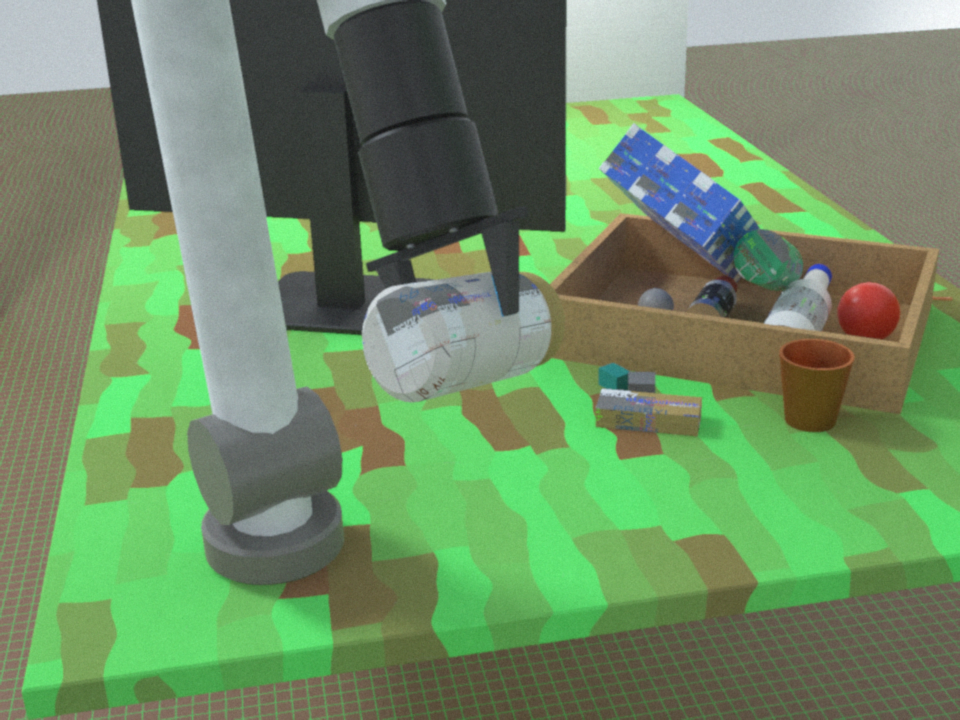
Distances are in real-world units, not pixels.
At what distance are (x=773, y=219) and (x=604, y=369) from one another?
1.980 feet

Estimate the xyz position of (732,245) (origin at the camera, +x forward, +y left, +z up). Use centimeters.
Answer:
(145.5, -29.2, 13.3)

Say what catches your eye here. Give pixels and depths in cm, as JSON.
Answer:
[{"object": "cup", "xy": [814, 387], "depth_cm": 123.5}]

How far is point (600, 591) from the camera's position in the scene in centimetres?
103.5

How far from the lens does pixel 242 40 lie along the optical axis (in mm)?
1466

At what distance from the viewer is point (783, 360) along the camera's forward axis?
124.8cm

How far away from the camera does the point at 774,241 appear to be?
1382mm

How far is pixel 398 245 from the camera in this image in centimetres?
71.5

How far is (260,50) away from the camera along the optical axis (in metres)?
1.466

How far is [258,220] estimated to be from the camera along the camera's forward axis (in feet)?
3.252

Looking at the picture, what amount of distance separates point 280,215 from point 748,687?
0.992m

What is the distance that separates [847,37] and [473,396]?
5.302m

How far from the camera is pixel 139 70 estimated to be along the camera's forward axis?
1.511 meters

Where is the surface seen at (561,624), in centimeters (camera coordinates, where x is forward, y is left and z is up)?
(101.6, -6.6, -21.4)

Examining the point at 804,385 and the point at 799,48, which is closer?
the point at 804,385

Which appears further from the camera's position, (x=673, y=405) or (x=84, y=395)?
(x=84, y=395)

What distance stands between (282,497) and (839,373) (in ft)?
1.831

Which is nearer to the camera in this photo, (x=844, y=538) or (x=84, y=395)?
(x=844, y=538)
